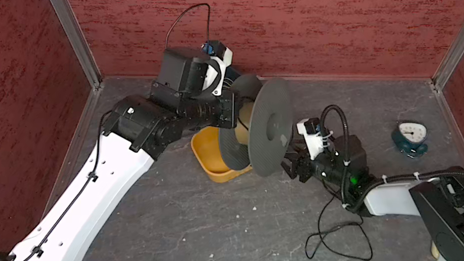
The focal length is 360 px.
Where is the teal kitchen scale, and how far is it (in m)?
(409, 137), 1.041 m
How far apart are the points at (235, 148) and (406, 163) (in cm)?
57.6
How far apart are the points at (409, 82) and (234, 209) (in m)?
0.742
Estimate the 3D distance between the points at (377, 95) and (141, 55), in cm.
80.5
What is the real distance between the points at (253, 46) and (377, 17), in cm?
38.7
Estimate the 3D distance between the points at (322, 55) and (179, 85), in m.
0.780
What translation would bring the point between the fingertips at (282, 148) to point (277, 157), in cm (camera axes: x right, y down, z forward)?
-1.5, 2.1, -3.0
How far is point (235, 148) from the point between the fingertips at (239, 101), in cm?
9.3
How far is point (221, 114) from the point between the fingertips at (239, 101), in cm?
10.1
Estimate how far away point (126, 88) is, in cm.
121.8
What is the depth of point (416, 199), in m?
0.543
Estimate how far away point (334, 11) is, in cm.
105.5
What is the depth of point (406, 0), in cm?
102.9
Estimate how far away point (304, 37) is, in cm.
113.5
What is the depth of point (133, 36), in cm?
113.8
